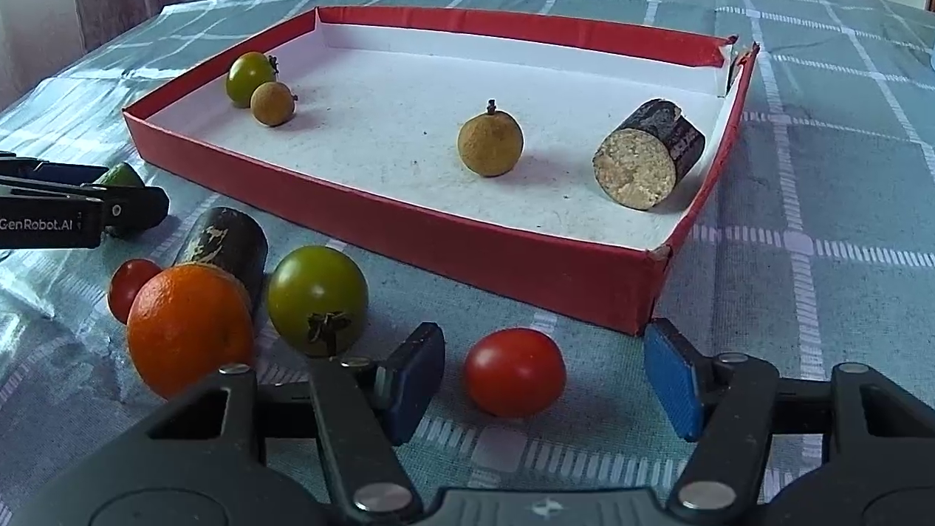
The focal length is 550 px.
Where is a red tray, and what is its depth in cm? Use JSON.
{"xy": [365, 168], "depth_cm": 25.3}
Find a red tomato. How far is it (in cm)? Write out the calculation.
Pixel: (512, 372)
Opposite edges: (467, 392), (560, 355)
Apparent span = √((560 − 467)² + (392 − 355)²) = 100 px
Physical span ≈ 2.7 cm
Depth = focal length × physical span ÷ apparent span = 550 × 2.7 ÷ 100 = 14.8 cm
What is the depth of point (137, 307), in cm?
12.6
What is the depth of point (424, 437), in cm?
14.0
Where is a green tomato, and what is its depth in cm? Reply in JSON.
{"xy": [315, 292], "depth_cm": 15.2}
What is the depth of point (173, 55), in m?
0.436
